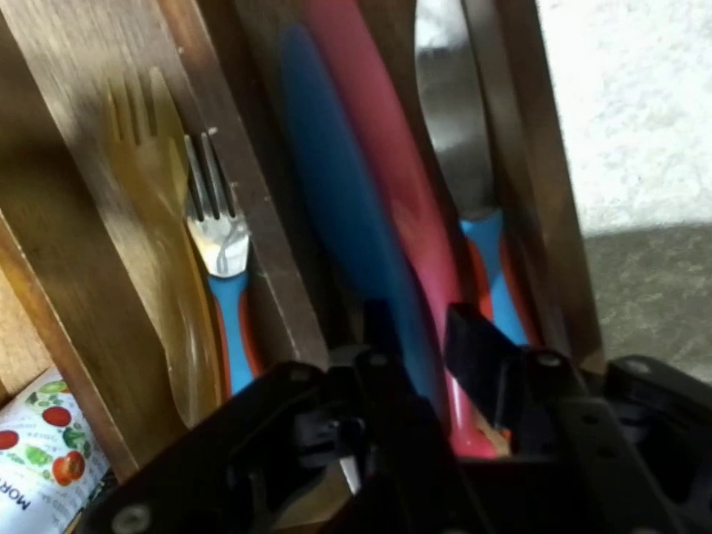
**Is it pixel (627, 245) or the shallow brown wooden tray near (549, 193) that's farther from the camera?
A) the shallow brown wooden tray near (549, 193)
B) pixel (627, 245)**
B)

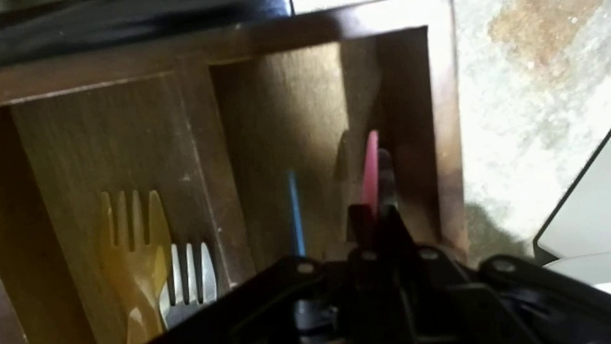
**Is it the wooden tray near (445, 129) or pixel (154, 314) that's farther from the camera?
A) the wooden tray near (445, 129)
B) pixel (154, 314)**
B)

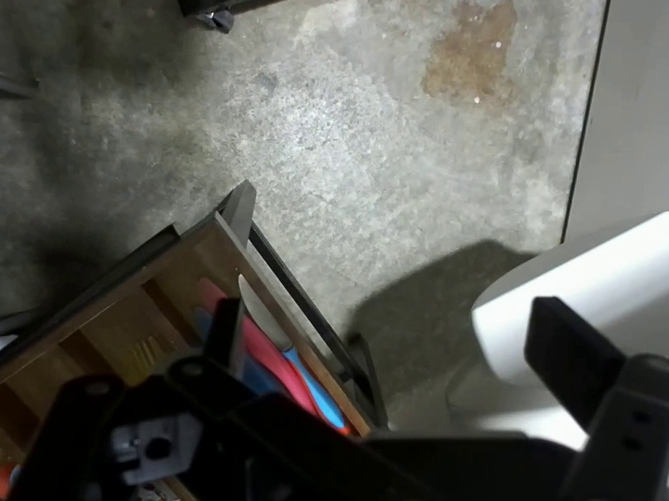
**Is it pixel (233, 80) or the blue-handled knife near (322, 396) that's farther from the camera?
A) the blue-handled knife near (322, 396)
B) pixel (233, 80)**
B)

